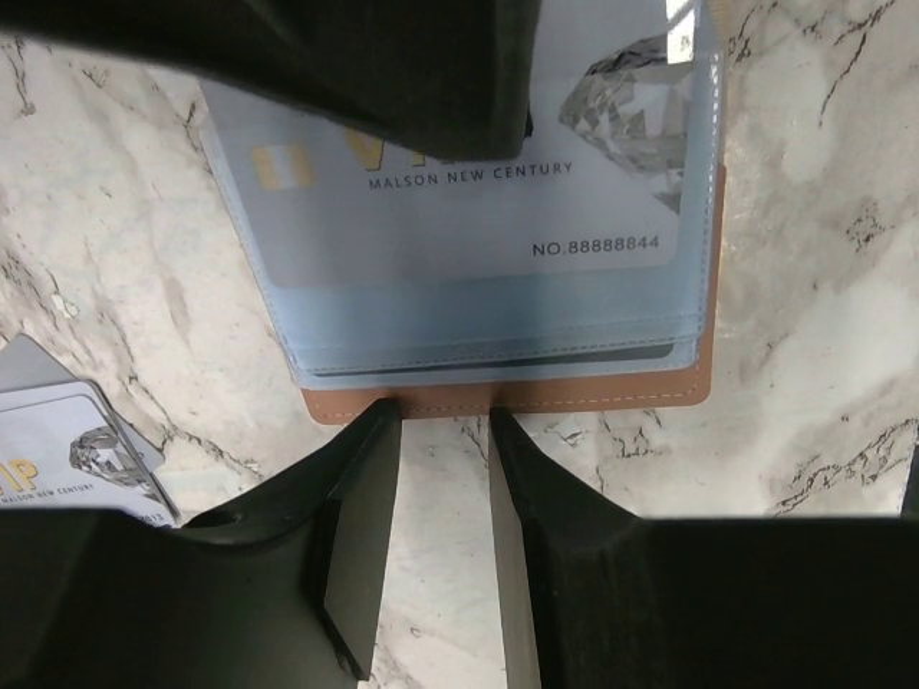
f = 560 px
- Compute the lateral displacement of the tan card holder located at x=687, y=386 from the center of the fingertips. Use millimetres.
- 61 millimetres right, more or less.
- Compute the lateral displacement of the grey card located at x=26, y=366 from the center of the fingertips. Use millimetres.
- 121 millimetres left, more or less.
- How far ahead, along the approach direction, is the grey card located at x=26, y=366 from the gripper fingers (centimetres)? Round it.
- About 2 centimetres, forward only.
